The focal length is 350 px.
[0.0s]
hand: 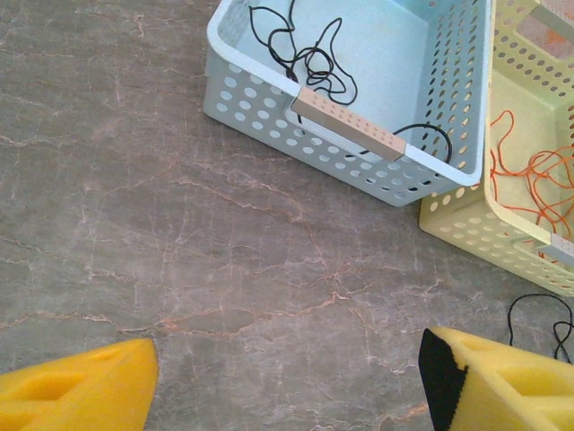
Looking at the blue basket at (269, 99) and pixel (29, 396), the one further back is the blue basket at (269, 99).
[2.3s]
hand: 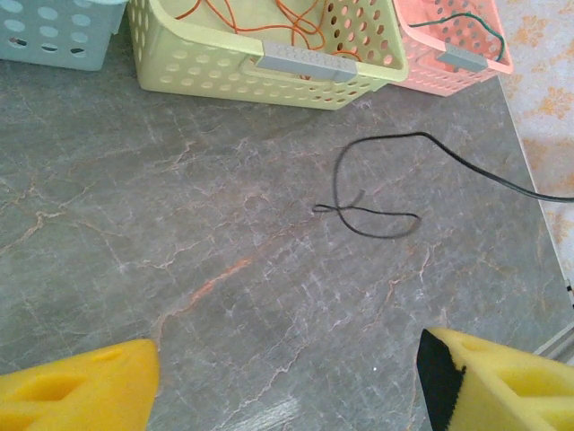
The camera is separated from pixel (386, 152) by 38.4 cm.
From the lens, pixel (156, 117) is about 25.4 cm away.
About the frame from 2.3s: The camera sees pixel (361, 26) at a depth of 32.6 cm.
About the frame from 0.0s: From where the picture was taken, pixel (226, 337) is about 23.5 cm away.
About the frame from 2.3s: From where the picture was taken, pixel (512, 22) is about 65.5 cm away.
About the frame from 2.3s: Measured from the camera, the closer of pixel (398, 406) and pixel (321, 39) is pixel (398, 406).
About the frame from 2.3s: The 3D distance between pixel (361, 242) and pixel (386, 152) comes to 11.4 cm.
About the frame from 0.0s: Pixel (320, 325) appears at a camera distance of 26.1 cm.
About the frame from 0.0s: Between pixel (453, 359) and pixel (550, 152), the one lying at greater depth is pixel (550, 152).
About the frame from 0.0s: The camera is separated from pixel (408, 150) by 23.2 cm.
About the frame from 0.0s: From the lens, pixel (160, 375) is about 21.4 cm away.
